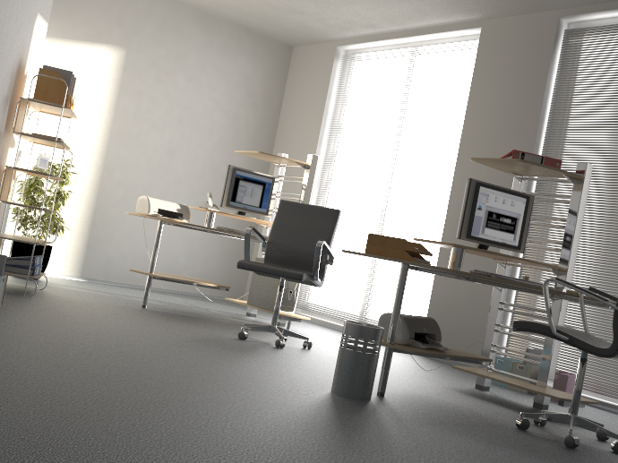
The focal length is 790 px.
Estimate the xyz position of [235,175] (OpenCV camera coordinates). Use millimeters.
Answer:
(-643, -492, 6953)

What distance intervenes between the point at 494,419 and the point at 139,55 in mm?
5456

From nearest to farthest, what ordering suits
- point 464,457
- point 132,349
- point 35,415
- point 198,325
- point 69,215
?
point 35,415 < point 464,457 < point 132,349 < point 198,325 < point 69,215

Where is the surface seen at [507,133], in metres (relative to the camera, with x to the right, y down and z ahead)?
(1.64, -0.81, 6.53)

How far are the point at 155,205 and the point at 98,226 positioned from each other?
1647mm

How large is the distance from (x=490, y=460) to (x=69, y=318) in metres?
2.88

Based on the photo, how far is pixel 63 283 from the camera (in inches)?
283

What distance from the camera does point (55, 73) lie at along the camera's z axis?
590 cm

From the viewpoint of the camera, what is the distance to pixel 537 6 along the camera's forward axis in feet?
20.9

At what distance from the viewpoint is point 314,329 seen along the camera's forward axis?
7436 mm

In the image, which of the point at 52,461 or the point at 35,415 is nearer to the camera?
the point at 52,461

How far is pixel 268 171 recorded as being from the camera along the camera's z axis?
9110mm

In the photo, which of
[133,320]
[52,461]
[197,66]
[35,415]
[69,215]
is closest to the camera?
[52,461]

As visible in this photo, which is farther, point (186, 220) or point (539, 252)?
point (186, 220)

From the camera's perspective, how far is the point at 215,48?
854 centimetres

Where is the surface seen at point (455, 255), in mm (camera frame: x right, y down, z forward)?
(849, 140, 4576)

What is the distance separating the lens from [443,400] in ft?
14.7

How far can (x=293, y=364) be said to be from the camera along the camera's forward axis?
4.80m

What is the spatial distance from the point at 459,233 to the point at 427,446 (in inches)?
73.8

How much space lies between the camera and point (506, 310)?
17.2ft

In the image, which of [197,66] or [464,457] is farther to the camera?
[197,66]

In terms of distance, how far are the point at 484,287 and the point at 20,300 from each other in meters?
3.53

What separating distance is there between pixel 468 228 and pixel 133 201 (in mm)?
4353
